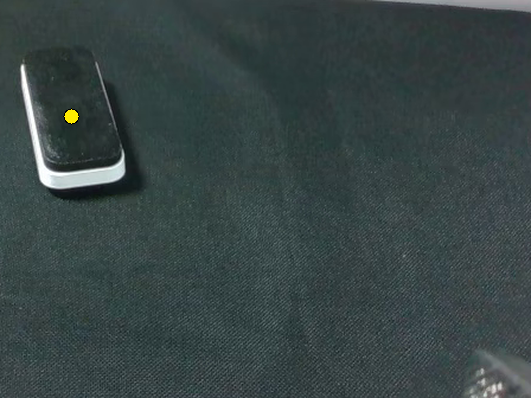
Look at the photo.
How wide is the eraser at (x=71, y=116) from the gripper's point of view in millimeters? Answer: 60 millimetres.
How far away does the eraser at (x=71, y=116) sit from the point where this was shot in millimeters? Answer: 502 millimetres.
